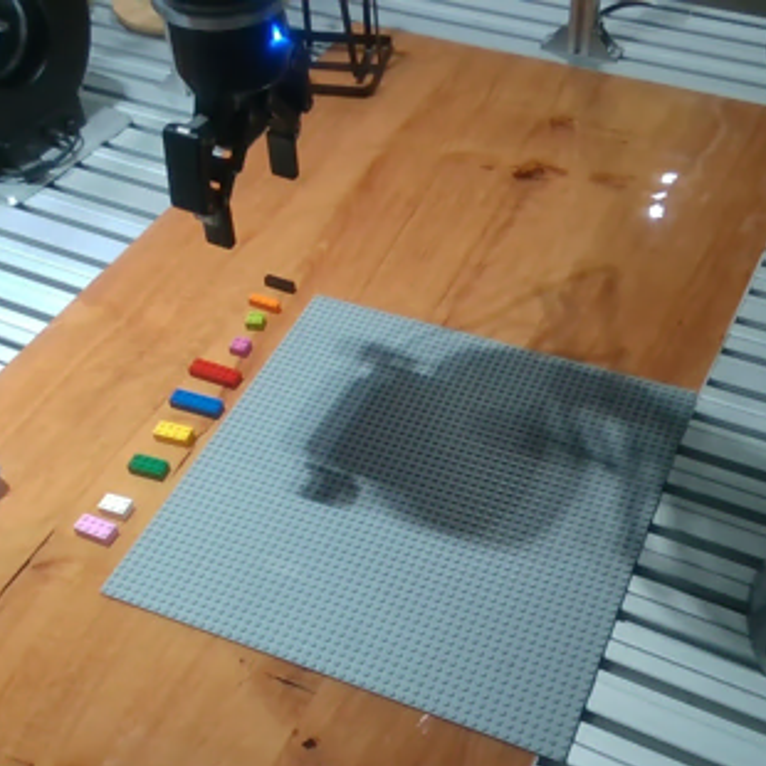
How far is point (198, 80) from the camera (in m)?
0.72
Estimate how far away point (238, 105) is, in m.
0.75
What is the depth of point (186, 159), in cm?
73.3
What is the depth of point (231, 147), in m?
0.76
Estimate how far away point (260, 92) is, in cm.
76.7
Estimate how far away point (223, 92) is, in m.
0.72
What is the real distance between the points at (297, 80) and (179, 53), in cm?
11.4
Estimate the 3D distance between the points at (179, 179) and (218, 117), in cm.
4.8
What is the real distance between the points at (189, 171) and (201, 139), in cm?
2.5
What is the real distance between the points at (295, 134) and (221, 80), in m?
0.12
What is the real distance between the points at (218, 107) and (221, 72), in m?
0.03
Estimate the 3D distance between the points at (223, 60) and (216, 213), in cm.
10.7
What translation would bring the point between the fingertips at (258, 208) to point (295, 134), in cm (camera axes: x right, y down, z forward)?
2.7, -5.4, -0.1
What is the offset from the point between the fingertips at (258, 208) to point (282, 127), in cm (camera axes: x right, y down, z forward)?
1.9, -5.9, -0.5
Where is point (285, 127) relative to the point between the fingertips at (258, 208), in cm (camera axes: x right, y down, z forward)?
2.1, -5.8, -0.6
